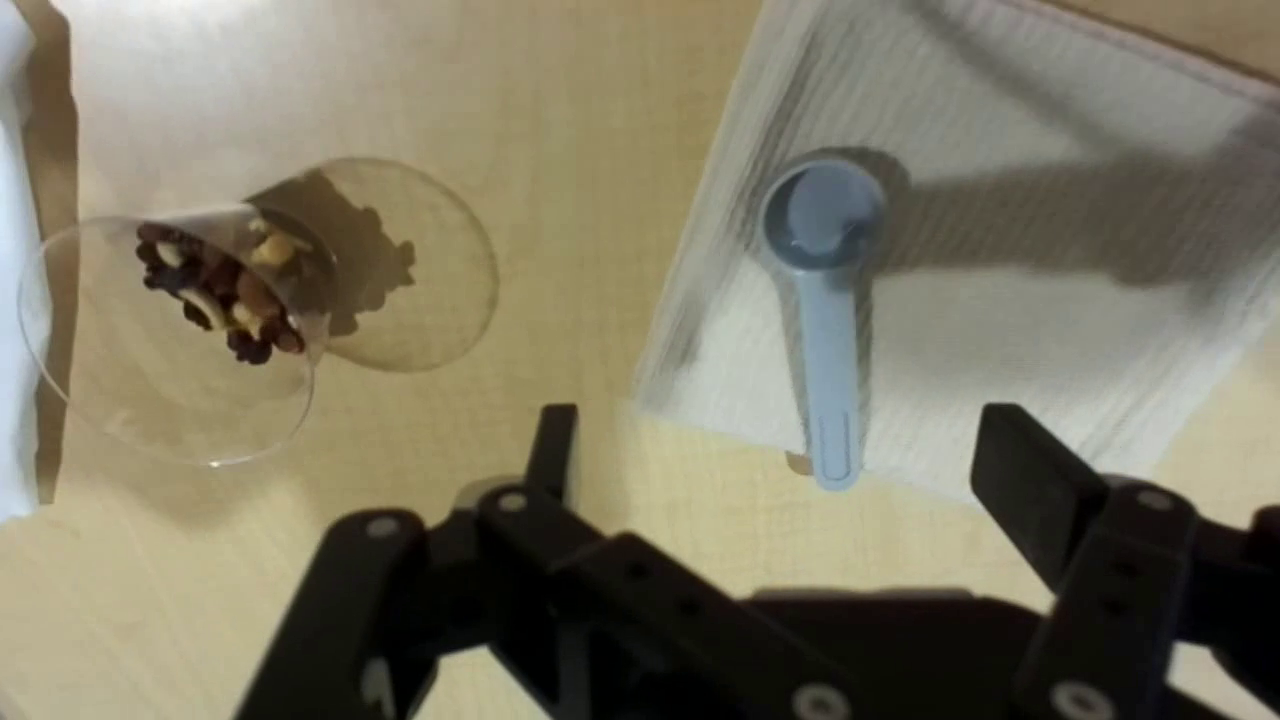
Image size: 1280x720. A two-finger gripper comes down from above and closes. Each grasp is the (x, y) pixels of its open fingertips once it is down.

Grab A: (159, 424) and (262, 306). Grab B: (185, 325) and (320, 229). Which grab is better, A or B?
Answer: B

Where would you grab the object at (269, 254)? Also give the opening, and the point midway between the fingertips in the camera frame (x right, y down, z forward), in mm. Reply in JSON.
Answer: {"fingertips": [[206, 348], [336, 223]], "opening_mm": 80, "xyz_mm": [-143, -28, 278]}

